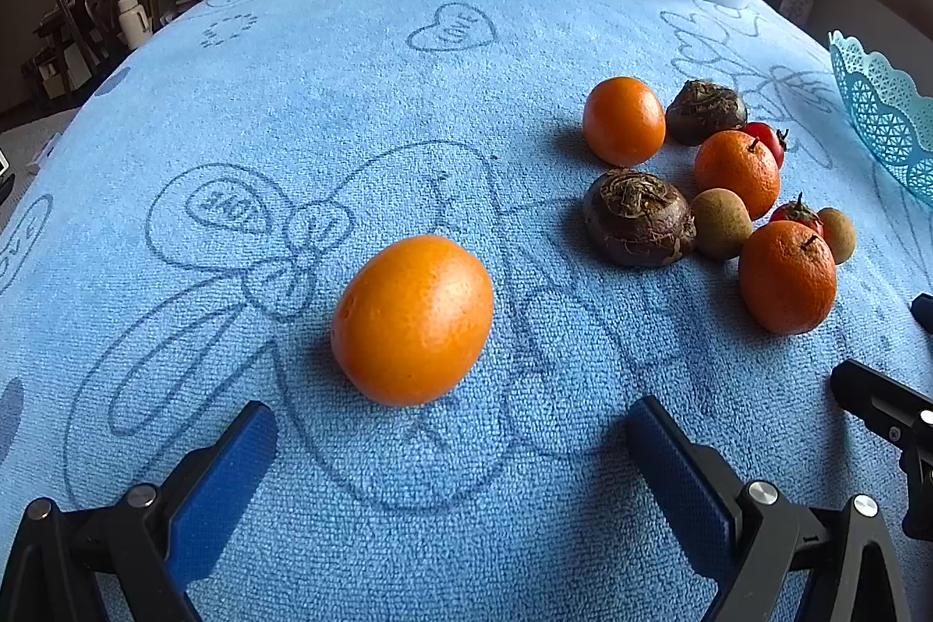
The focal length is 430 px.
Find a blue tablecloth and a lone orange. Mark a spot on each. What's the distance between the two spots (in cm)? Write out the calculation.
Blue tablecloth: pixel (386, 65), depth ≈ 22.1 cm
Lone orange: pixel (412, 320), depth ≈ 9.1 cm
Gap across the image ≈ 13.5 cm
Depth gap = 22.1 - 9.1 = 13.0 cm
Straight-line distance = √(gap across the image² + depth gap²) = √(13.5² + 13.0²) = 18.7 cm
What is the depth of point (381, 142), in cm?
17.9
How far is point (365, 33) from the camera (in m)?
0.248
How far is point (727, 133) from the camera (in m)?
0.143
